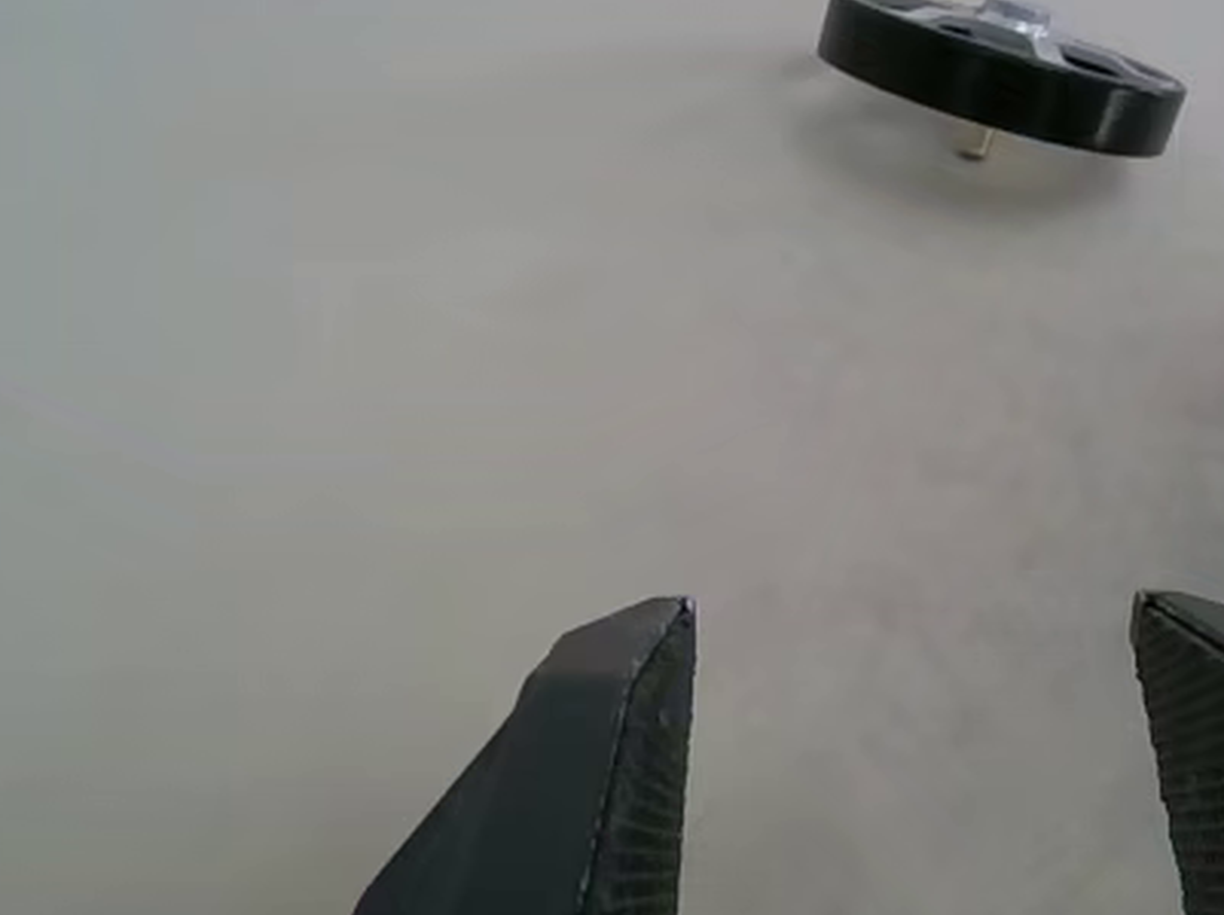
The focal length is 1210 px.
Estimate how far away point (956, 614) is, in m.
0.178
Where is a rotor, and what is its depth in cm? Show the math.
Location: (1002, 65)
Edges: (823, 23), (1168, 138)
Apparent size = √((1168 − 823)² + (138 − 23)²) = 364 px
True size ≈ 7.7 cm
Distance from the camera = focal length × true size ÷ apparent size = 1210 × 7.7 ÷ 364 = 25.6 cm
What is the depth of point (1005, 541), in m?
0.191
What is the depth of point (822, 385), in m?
0.212
